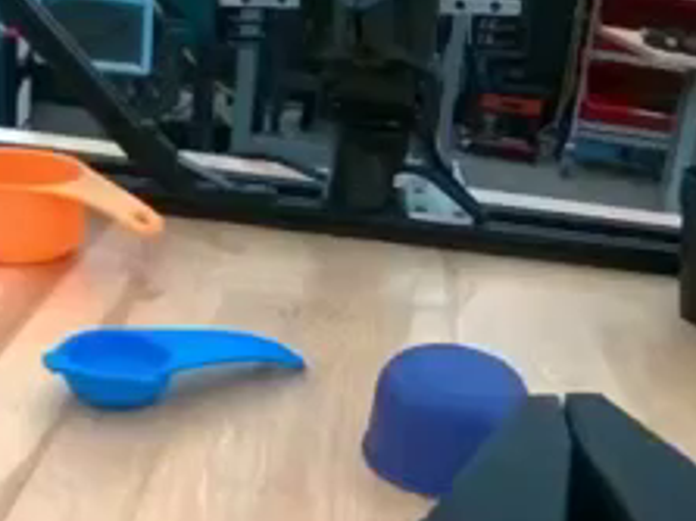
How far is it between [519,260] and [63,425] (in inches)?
14.72

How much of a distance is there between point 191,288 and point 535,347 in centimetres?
20.6

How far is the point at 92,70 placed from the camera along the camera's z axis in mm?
710

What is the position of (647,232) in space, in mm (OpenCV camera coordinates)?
(235, -22, 771)

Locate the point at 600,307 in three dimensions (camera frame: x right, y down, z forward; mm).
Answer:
(168, 31, 655)

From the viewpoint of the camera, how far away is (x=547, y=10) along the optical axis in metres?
4.03

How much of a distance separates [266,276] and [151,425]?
0.655ft

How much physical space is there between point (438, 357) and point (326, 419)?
0.214 ft

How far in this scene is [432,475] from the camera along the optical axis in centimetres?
42.4

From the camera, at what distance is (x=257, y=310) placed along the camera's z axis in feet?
1.95

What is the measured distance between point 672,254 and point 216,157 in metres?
0.37

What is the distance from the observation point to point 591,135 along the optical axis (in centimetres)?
405.6

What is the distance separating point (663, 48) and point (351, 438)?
115.04 inches

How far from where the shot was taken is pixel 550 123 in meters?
4.21

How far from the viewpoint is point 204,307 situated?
23.07 inches

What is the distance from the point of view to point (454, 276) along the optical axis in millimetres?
680

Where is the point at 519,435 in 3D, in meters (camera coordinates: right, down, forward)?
(0.016, 0.016, 0.093)

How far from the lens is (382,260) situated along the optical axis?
0.69 meters
